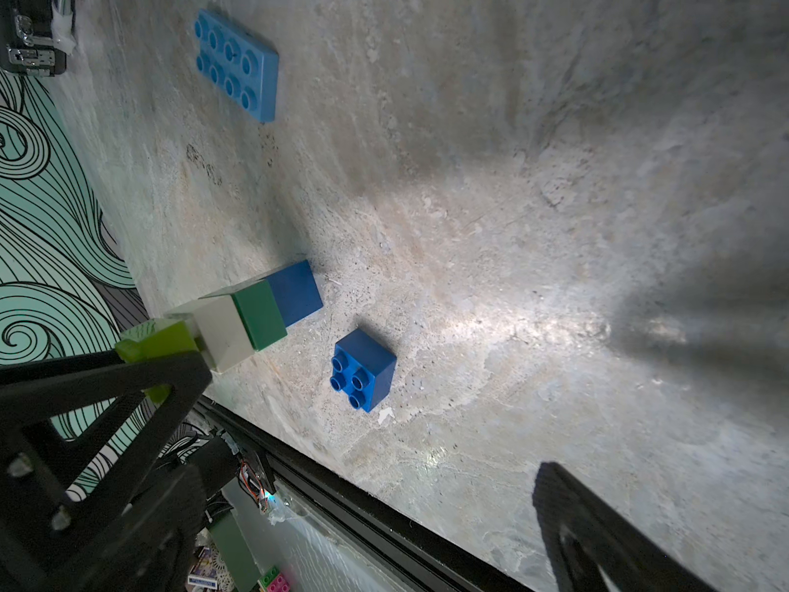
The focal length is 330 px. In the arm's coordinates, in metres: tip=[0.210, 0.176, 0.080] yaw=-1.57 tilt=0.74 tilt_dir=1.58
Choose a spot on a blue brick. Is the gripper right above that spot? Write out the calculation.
Blue brick: pixel (362, 363)
Spot straight below the gripper: (486, 352)
Offset right in the image ≈ -0.058 m
Offset up in the image ≈ -0.028 m
Image right, in the arm's axes = (cos(yaw), sin(yaw)) = (cos(-1.57), sin(-1.57)) = (0.001, -1.000)
Image up, in the arm's axes = (-sin(yaw), cos(yaw)) = (1.000, 0.001)
Move = offset right · image right + offset up · image up = -0.058 · (0.001, -1.000) + (-0.028) · (1.000, 0.001) = (-0.028, 0.058) m
New position = tip + move = (0.210, 0.176) + (-0.028, 0.058) = (0.182, 0.234) m
Distance to move = √((-0.028)² + 0.058²) = 0.064 m
Lined up (within 0.02 m)? 0.064 ≥ 0.02, so no
